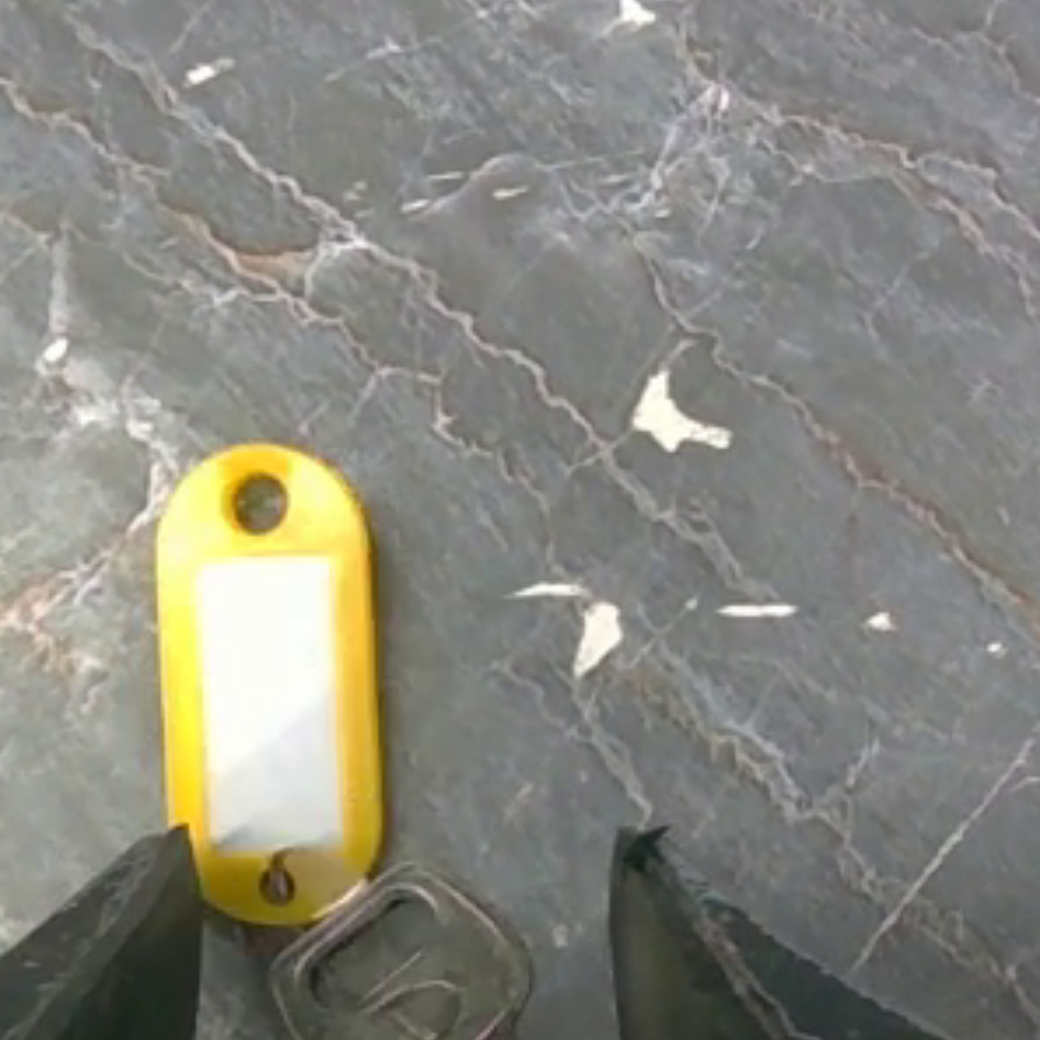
Input: For a two-finger grasp, how wide is the yellow tag?
Output: Somewhere near 0.8 inches.
Input: Before I go further, how long is the yellow tag?
Output: Around 1.9 inches long.
Input: Report the point-to-point distance between the silver key at (400, 1038) and the yellow tag at (267, 569).
Output: I get 2.0 inches.
